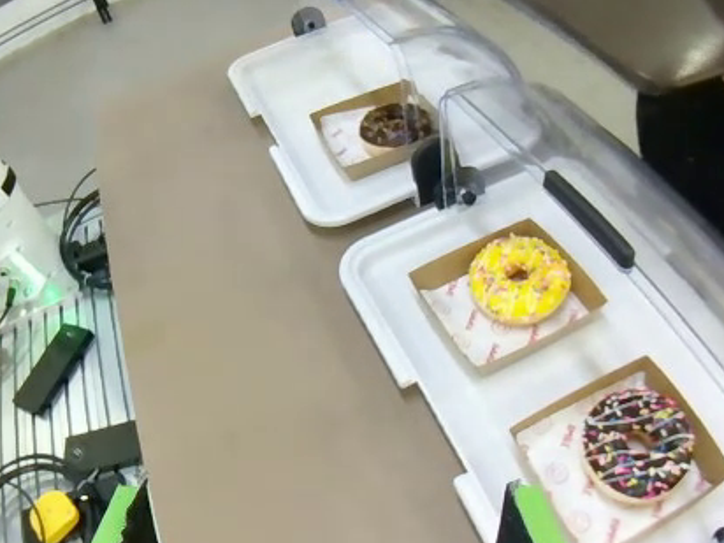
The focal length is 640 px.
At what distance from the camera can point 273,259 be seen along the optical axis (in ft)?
2.333

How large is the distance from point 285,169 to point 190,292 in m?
0.191

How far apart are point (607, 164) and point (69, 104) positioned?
310.7cm

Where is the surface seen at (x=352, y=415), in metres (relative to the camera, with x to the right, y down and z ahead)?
(-0.008, 0.129, 0.563)

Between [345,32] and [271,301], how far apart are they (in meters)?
0.535

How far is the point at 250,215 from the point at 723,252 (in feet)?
1.757

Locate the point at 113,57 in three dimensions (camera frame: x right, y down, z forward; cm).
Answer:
(-135.2, -122.7, 324.1)

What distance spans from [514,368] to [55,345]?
671 millimetres

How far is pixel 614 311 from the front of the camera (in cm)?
57.0

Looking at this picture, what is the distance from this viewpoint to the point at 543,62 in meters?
2.433

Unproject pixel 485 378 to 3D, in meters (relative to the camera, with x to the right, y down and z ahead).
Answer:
(0.110, 0.093, 0.550)

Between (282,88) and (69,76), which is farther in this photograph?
(69,76)

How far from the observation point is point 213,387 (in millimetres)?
610

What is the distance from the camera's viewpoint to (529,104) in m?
0.561

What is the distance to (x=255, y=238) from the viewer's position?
73.9cm

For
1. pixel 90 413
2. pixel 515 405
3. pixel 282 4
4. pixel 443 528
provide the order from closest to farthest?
pixel 443 528 < pixel 515 405 < pixel 90 413 < pixel 282 4

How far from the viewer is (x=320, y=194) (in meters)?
0.749

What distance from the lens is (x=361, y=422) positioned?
557mm

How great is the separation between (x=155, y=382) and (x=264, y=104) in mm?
465

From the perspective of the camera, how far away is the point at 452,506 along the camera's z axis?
49.0 centimetres

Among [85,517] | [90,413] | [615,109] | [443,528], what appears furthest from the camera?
[615,109]

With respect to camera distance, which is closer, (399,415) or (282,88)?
(399,415)

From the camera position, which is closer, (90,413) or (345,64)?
(90,413)
